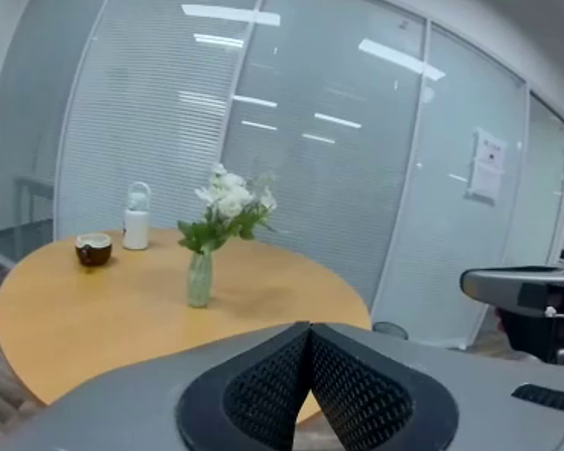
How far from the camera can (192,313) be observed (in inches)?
18.44

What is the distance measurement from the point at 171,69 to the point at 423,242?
1855 mm

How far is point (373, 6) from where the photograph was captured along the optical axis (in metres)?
1.022

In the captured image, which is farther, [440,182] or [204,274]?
[440,182]

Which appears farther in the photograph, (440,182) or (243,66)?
(440,182)

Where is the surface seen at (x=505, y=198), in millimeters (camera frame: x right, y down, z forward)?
(1696, -185, 1289)

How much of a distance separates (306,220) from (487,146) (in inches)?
55.66

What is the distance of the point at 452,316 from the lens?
4.773ft

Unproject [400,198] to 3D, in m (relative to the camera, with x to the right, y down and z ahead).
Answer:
(0.708, -0.159, 1.261)

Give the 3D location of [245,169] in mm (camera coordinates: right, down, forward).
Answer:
(-198, -300, 1204)

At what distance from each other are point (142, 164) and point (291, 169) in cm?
84.2

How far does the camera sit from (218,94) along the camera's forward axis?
112.0cm

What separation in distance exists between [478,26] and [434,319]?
7.635 feet

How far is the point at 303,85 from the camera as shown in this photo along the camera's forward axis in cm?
112.3

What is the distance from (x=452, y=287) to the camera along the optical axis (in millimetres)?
1404

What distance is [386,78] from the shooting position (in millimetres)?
1119

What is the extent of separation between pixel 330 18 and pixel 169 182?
4.411 feet

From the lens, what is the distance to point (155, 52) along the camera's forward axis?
1.053 metres

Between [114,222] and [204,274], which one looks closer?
[204,274]

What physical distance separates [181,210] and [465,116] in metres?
1.904

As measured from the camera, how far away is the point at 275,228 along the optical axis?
127.0 centimetres
